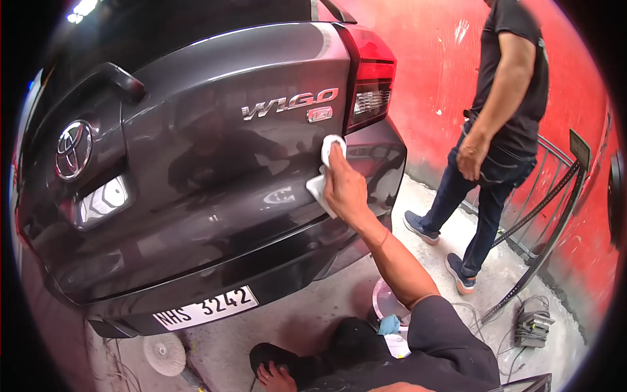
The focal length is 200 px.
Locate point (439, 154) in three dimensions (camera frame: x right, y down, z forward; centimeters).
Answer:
(123.6, -47.0, 174.9)

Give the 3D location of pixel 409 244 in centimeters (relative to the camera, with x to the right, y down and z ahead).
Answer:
(57.4, 27.9, 114.9)

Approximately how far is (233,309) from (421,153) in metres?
2.140

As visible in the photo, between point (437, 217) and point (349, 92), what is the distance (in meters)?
0.926

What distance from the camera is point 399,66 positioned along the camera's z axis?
5.522ft

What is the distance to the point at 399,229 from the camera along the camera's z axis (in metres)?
1.292

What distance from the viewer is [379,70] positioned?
1.325 feet

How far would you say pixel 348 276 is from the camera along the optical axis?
998 mm

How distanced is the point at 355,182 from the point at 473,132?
430mm

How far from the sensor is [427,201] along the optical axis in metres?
1.531

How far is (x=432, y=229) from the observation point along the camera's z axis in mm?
1075

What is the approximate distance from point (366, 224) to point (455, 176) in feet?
2.331

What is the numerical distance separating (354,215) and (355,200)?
2.7 centimetres

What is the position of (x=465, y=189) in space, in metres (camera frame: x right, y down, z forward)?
(0.707, -0.051, 0.777)

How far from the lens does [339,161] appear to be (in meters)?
0.381

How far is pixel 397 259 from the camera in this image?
340mm

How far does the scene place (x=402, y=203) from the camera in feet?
4.502

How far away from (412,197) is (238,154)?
52.87 inches
